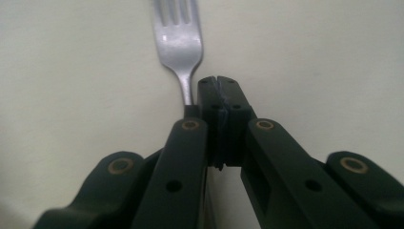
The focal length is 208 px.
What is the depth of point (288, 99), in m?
0.116
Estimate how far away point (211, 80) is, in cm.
10.8
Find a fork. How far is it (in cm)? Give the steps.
Pixel: (178, 43)
Opposite edges: (158, 54), (202, 49)
Span in pixels = sqrt((202 - 158)^2 + (54 - 49)^2) = 44 px
Real span ≈ 2.3 cm
Distance = focal length * real span / span in pixels = 208 * 2.3 / 44 = 10.9 cm
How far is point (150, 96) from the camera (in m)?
0.109
